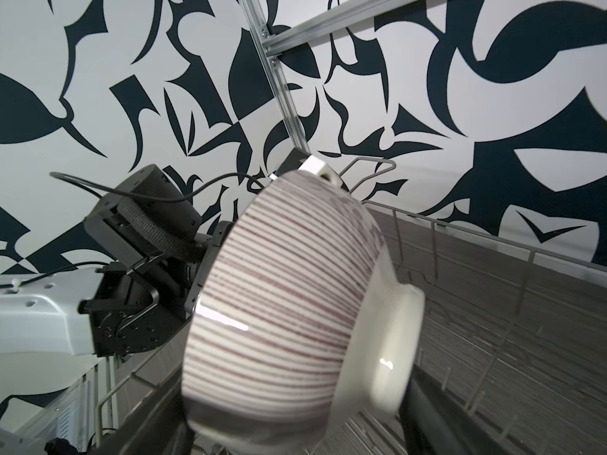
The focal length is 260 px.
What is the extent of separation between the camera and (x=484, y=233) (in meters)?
0.490

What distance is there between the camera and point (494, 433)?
0.982 ft

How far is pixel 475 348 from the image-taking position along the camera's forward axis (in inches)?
14.47

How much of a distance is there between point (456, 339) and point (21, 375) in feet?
2.897

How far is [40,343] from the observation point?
0.765ft

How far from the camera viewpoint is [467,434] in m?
0.062

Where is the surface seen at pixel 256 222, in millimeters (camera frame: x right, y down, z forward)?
(-14, -1, 74)

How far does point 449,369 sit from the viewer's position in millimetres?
358

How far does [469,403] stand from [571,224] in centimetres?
29.8

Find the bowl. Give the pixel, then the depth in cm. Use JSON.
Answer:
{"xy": [288, 295], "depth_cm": 6.9}

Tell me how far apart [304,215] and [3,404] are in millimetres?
888

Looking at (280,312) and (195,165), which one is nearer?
(280,312)

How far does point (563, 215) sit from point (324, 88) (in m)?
0.502

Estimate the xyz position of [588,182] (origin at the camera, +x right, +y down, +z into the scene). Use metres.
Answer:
(0.390, -0.057, 0.348)

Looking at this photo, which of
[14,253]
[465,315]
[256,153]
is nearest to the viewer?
[465,315]

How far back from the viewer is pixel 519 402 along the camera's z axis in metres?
0.310

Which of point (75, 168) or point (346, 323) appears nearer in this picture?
point (346, 323)

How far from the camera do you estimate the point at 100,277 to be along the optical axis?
271 mm
